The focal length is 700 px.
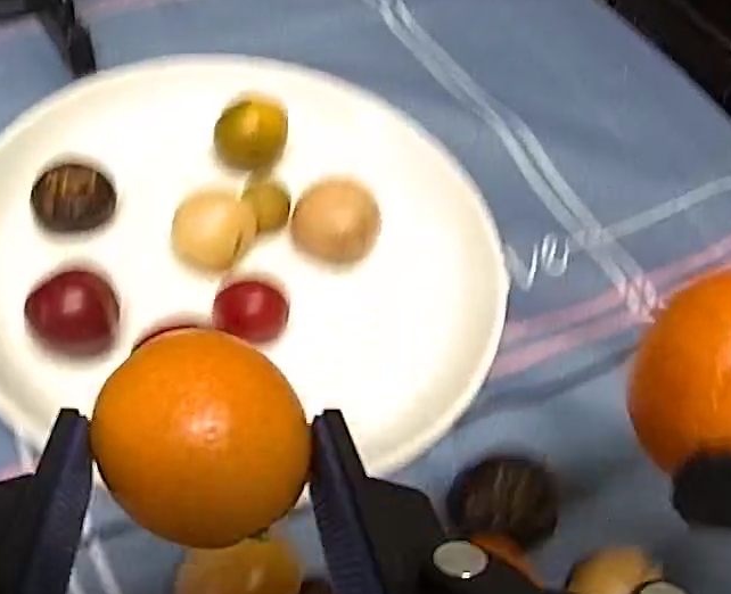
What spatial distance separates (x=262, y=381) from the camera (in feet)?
0.38

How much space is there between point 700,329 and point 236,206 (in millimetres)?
224

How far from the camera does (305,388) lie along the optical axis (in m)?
0.30

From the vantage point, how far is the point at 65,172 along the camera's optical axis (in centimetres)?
30.4

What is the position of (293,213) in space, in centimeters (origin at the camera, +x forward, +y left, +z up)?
(35.1, 3.6, 4.2)

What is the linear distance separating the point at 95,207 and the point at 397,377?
0.523ft

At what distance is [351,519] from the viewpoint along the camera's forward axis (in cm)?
9.6

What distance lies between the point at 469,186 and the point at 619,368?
121mm

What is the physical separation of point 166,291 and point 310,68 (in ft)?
0.62

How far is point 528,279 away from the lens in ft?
1.19

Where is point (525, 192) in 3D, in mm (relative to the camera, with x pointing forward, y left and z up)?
(395, -94, 58)

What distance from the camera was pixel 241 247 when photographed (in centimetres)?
31.1

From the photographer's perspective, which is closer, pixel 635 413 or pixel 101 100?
pixel 635 413

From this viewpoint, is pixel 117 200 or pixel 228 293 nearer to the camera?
pixel 228 293

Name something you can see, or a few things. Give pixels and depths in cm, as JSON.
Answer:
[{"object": "white plate", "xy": [436, 232], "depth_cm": 35.1}]

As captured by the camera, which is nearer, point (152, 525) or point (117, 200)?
point (152, 525)

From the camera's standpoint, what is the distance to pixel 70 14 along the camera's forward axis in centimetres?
38.4

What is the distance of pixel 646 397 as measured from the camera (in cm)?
13.1
